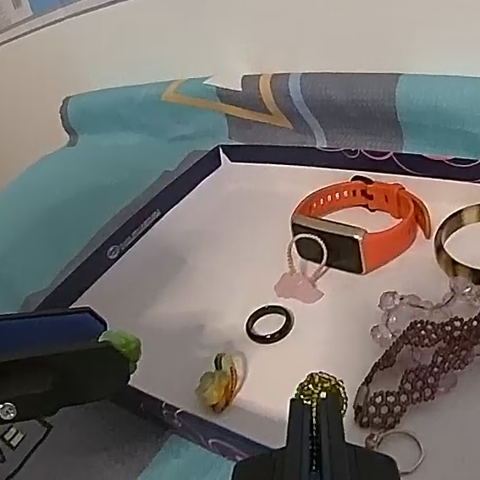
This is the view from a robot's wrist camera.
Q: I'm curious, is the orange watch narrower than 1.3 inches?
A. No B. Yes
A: A
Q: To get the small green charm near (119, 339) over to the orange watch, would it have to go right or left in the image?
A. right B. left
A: A
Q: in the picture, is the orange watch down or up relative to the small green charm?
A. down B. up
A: B
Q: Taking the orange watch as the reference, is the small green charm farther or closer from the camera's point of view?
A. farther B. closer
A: B
